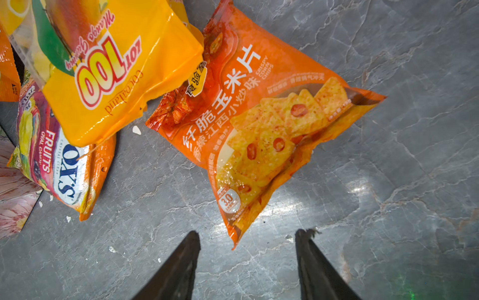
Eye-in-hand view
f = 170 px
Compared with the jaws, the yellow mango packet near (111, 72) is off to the left.
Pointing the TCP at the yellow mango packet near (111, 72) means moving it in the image up.
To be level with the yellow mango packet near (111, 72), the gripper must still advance 69 millimetres.
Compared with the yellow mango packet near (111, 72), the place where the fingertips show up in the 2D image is lower.
